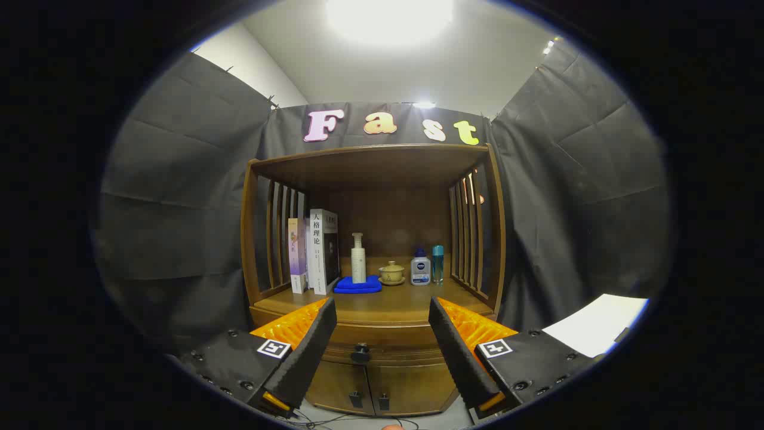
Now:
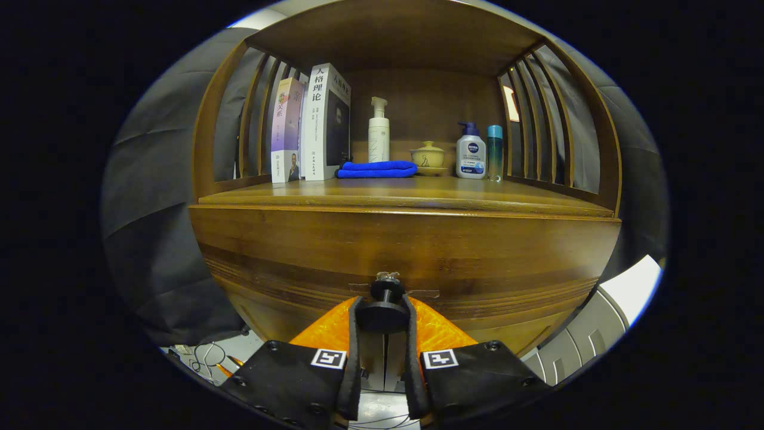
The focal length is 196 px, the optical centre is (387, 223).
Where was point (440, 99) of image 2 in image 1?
[402, 221]
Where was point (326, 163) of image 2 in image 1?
[326, 283]
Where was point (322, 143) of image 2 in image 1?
[323, 272]
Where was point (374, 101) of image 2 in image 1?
[354, 235]
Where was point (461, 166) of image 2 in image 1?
[413, 278]
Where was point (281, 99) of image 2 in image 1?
[292, 237]
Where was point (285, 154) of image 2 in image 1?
[299, 277]
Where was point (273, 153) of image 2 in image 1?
[292, 275]
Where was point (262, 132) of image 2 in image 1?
[280, 252]
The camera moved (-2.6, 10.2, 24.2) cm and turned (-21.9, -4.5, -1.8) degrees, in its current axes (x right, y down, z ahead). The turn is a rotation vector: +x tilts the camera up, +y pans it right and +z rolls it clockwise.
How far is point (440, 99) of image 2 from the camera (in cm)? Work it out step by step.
In image 1: (402, 221)
Lens distortion: too large to triangulate
Depth by eye ≈ 38.9 cm
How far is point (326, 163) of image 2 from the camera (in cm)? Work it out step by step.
In image 1: (326, 283)
Lens distortion: too large to triangulate
Depth by eye ≈ 30.4 cm
